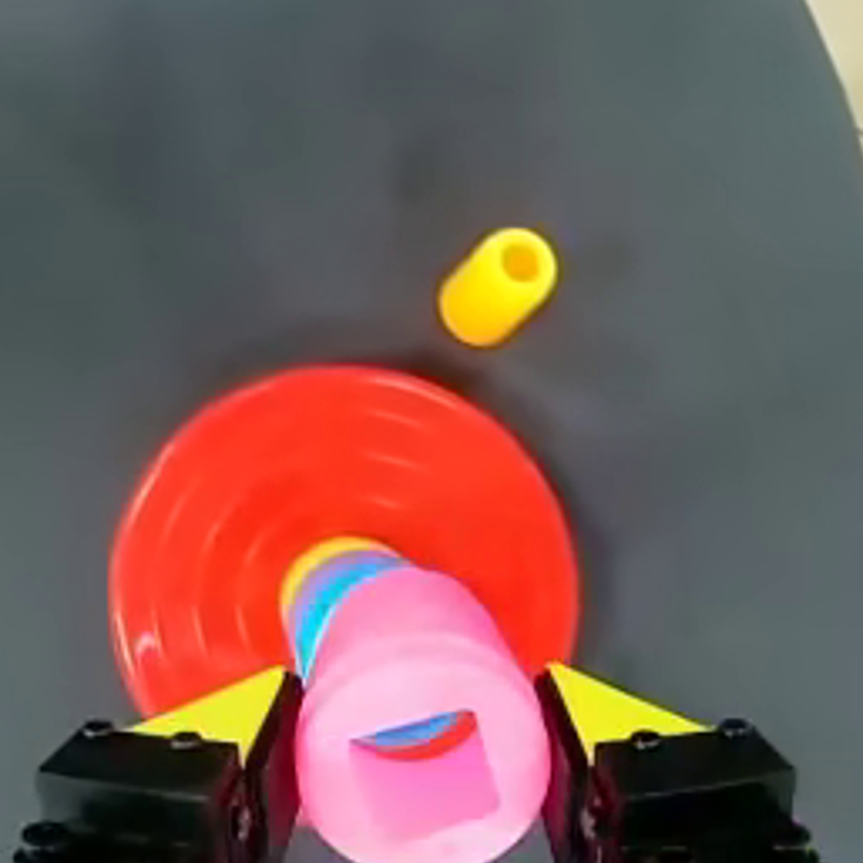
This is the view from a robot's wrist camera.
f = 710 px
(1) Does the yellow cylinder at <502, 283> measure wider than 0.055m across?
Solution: No
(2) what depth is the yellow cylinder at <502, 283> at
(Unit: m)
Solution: About 0.233m
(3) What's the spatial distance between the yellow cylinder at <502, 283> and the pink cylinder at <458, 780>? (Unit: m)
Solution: About 0.177m
